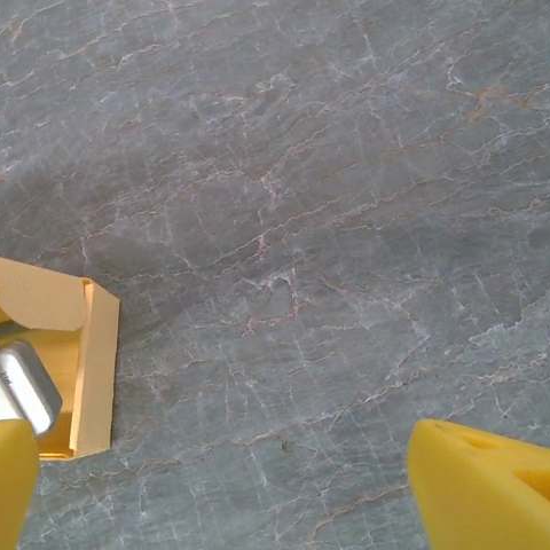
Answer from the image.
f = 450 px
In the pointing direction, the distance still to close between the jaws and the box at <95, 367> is 16 centimeters.
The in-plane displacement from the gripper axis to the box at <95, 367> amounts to 8 centimeters to the left and 10 centimeters down.
